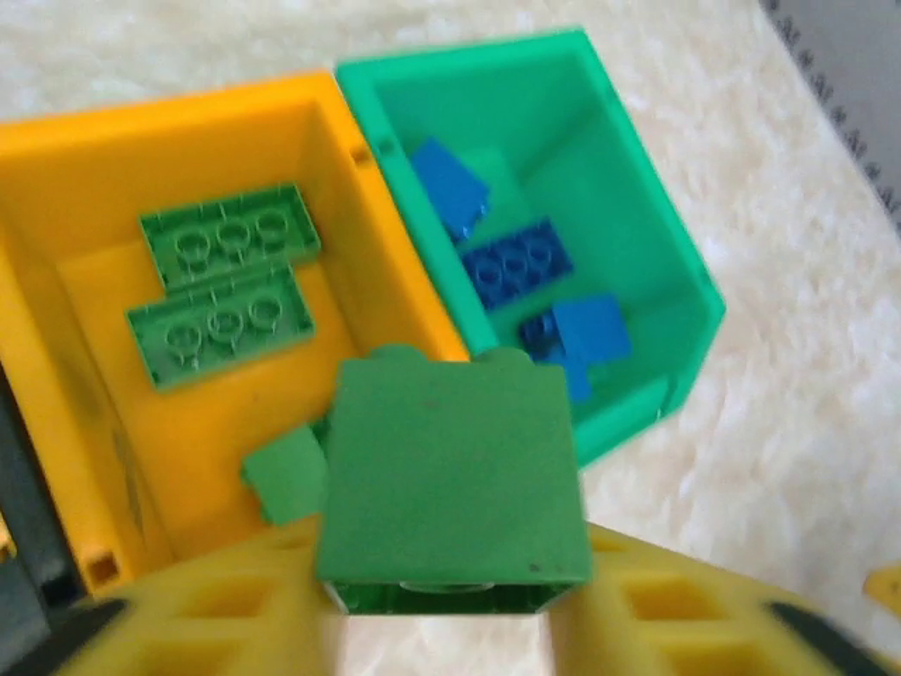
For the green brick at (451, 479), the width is 3.2cm.
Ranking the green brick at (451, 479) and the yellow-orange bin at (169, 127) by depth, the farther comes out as the yellow-orange bin.
